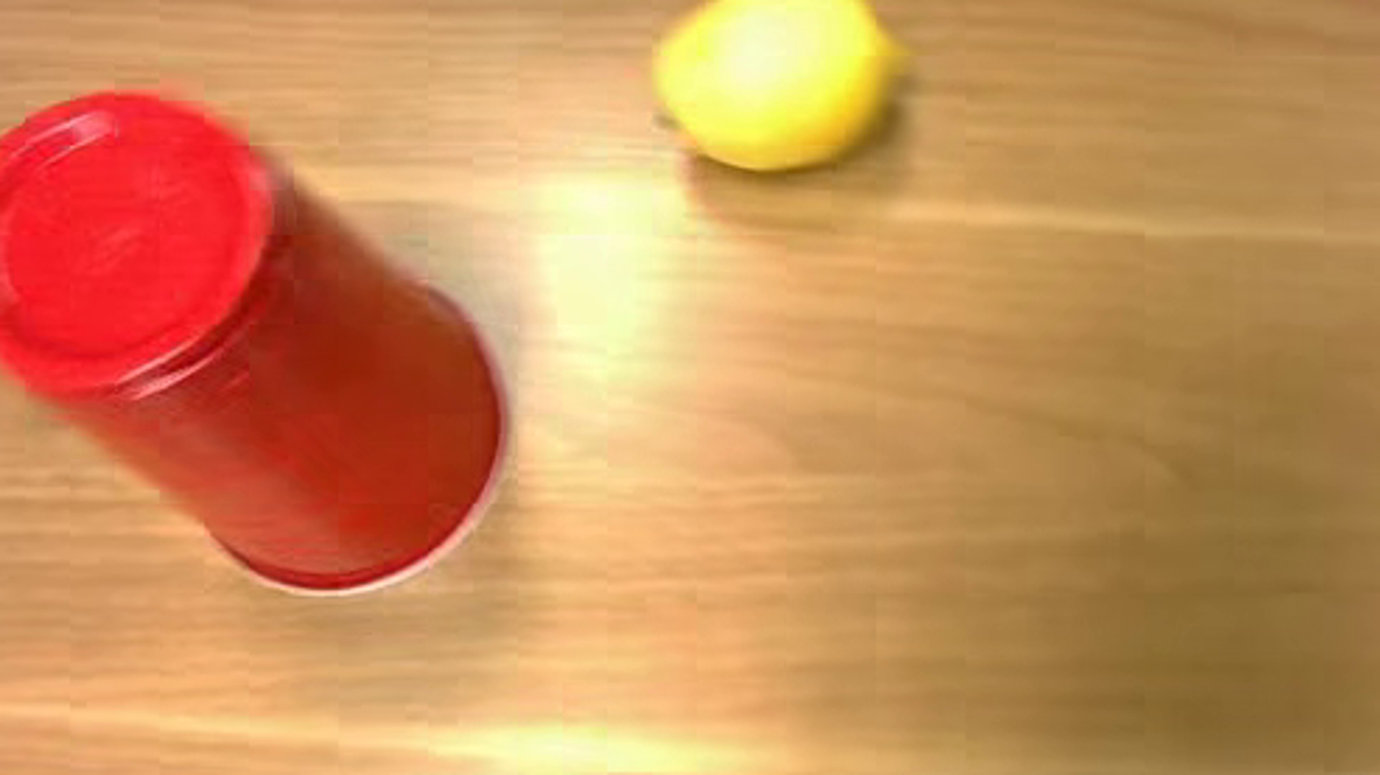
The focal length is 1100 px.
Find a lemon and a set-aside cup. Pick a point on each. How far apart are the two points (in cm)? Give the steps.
Lemon: pixel (773, 74), depth ≈ 29.3 cm
Set-aside cup: pixel (228, 348), depth ≈ 20.6 cm
Offset across the image ≈ 13.5 cm
Depth offset = 29.3 - 20.6 = 8.7 cm
Total distance = √(offset across the image² + depth offset²) = √(13.5² + 8.7²) = 16.1 cm
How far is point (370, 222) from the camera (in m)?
0.327
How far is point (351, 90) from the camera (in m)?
0.336
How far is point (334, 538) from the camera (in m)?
0.277
